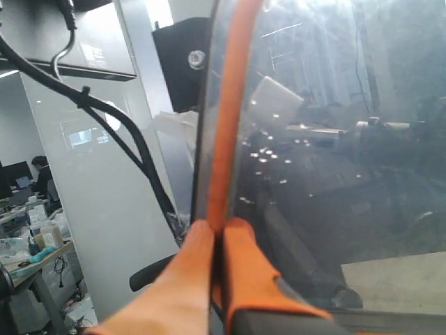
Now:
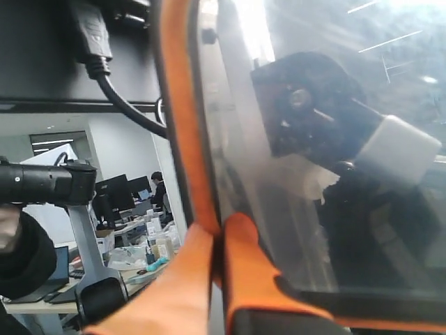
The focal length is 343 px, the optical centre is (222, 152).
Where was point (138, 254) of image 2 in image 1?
[19, 245]
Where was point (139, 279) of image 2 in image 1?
[21, 272]
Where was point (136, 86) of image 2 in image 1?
[29, 43]
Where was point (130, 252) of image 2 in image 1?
[9, 244]
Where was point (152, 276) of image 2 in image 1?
[36, 267]
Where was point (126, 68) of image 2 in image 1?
[18, 22]
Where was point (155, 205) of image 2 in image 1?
[37, 193]
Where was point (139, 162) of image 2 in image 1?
[16, 146]
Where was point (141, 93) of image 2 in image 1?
[34, 51]
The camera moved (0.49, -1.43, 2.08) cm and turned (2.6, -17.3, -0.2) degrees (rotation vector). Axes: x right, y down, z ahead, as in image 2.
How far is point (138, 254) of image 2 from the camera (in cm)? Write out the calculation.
Same point in image 1: (19, 245)
Lens distortion: small
With the camera's turn undone = (19, 245) rotated by (-2.6, 17.3, 0.2) degrees = (139, 250)
Shift in y = 250 − 254 = -4 px, too small to triangulate
Depth ≈ 177.2 cm
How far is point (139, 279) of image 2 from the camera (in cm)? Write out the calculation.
Same point in image 1: (21, 272)
Lens distortion: small
With the camera's turn undone = (21, 272) rotated by (-2.6, 17.3, 0.2) degrees = (140, 274)
Shift in y = 274 − 279 = -5 px, too small to triangulate
Depth ≈ 155.5 cm
